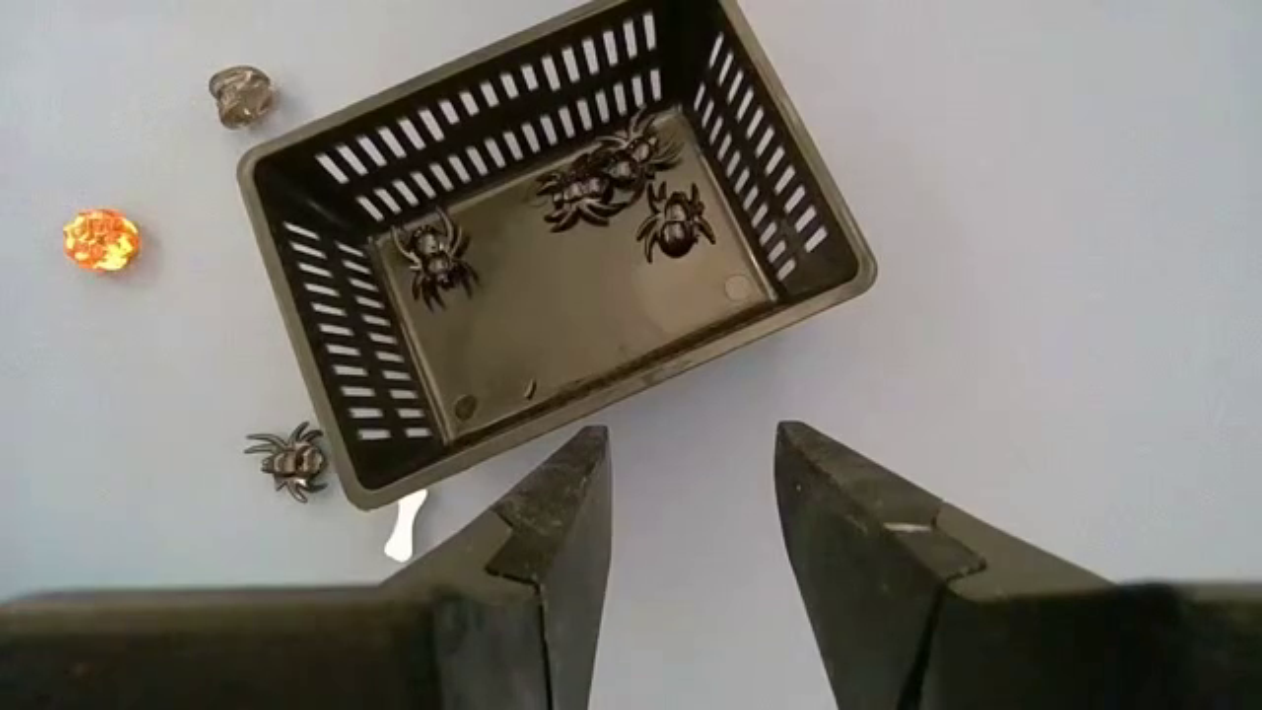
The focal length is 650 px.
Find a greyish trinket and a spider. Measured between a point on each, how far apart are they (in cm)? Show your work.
Greyish trinket: pixel (243, 91), depth ≈ 24.2 cm
Spider: pixel (673, 229), depth ≈ 23.0 cm
Offset across the image ≈ 17.1 cm
Depth offset = 24.2 - 23.0 = 1.2 cm
Straight-line distance = sqrt(offset across the image^2 + depth offset^2) = sqrt(17.1^2 + 1.2^2) = 17.1 cm
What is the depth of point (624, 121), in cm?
23.4
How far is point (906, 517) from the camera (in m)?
0.071
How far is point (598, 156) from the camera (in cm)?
23.4
